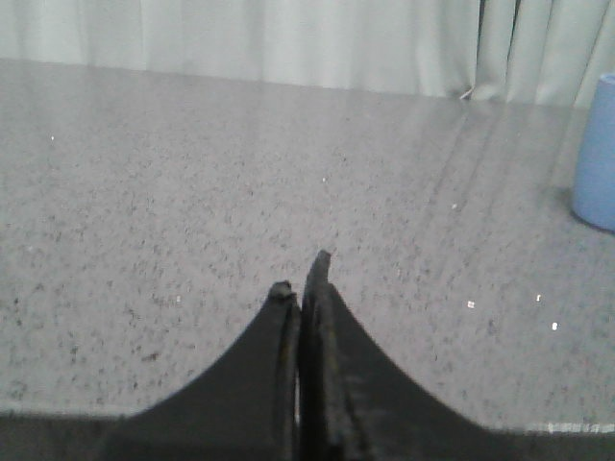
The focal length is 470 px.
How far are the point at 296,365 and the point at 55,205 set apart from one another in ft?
0.94

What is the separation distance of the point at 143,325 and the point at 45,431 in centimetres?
5.9

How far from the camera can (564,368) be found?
22.5 cm

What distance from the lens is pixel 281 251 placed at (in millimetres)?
297

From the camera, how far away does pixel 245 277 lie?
267 millimetres

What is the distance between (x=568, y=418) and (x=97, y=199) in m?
0.31

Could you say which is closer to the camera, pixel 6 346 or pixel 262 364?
pixel 262 364

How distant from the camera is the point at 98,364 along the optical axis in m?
0.20

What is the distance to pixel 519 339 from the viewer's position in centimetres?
24.1

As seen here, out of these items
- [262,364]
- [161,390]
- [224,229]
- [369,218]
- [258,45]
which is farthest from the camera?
[258,45]

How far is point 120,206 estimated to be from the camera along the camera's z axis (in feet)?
1.09

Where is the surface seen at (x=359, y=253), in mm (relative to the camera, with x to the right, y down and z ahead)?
(33, 28, 304)

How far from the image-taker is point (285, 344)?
9.2 centimetres

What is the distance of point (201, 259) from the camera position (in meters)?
0.28

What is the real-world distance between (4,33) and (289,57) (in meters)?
0.43

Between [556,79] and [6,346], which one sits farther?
[556,79]

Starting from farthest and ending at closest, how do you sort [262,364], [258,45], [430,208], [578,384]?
[258,45], [430,208], [578,384], [262,364]

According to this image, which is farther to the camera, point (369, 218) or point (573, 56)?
point (573, 56)

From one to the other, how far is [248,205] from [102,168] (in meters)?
0.13

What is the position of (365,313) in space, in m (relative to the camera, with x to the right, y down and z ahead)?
(0.030, 0.055, 0.248)

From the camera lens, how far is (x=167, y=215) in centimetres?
32.7

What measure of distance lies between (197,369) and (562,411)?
0.512 feet

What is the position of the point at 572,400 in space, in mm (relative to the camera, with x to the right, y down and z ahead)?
(115, 83, 208)
